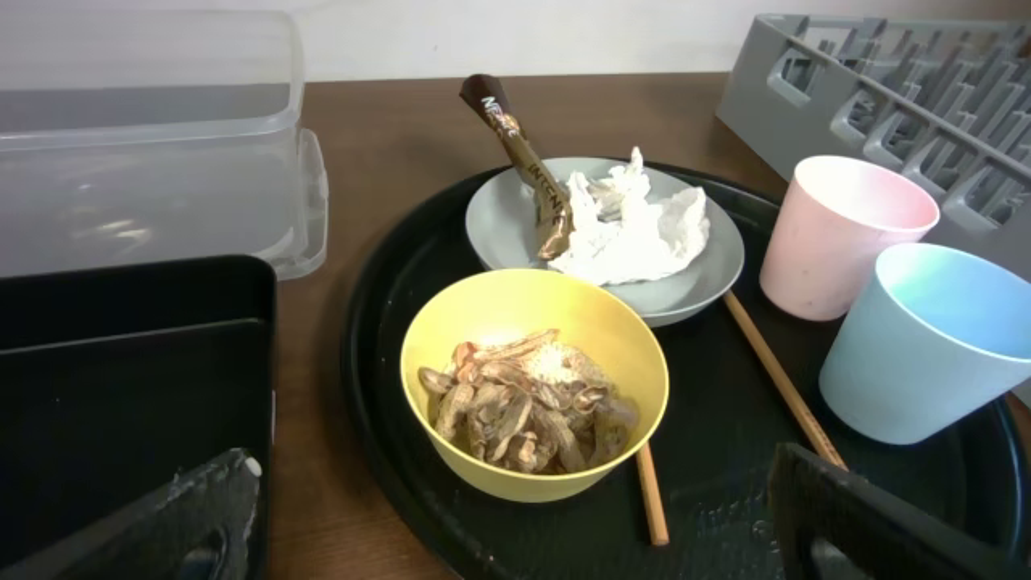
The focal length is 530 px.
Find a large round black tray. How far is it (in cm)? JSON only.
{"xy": [577, 537], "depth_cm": 22.9}
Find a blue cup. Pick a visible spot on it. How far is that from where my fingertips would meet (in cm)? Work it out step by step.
Where the fingertips would meet: pixel (510, 477), depth ~ 9.5 cm
Blue cup: pixel (928, 355), depth ~ 22.4 cm
Forward = object depth - fingertip depth = 22.4 - 9.5 = 12.9 cm
Right of the fingertips ~ 18.0 cm
Down from the fingertips ~ -0.6 cm
Straight-line distance = sqrt(forward**2 + right**2 + down**2) = sqrt(12.9**2 + 18.0**2 + (-0.6)**2) = 22.2 cm
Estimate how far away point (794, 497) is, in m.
0.087
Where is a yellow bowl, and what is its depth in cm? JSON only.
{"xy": [506, 303], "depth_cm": 28.0}
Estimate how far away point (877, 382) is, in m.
0.251
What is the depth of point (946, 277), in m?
0.263
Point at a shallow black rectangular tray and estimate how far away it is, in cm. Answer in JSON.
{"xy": [137, 340], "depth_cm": 28.1}
